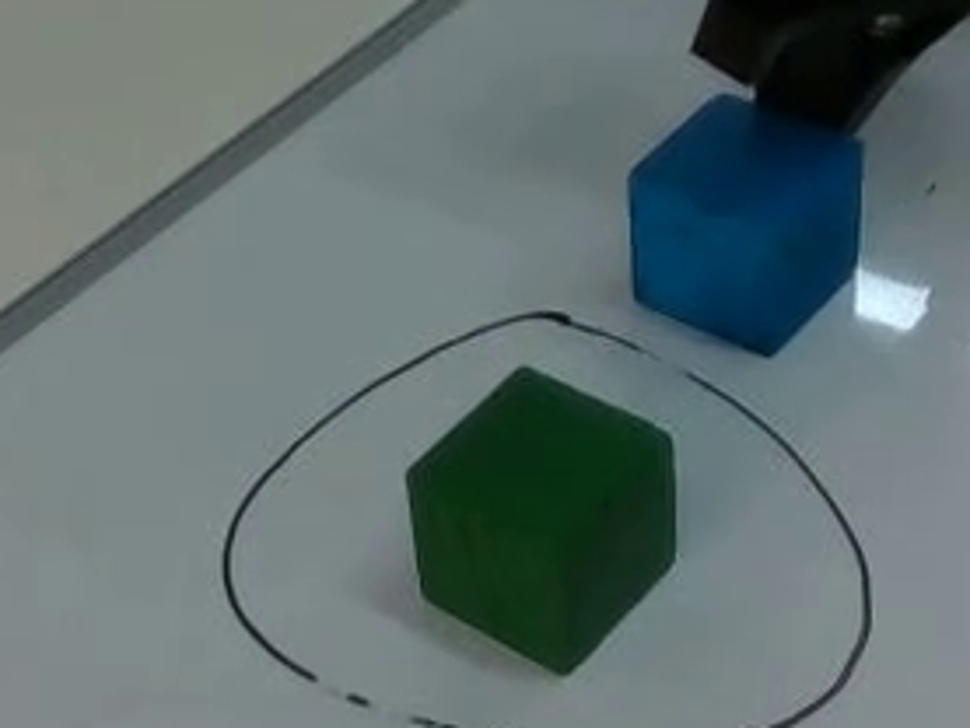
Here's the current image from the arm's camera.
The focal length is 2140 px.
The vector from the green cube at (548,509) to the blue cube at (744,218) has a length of 129 mm.
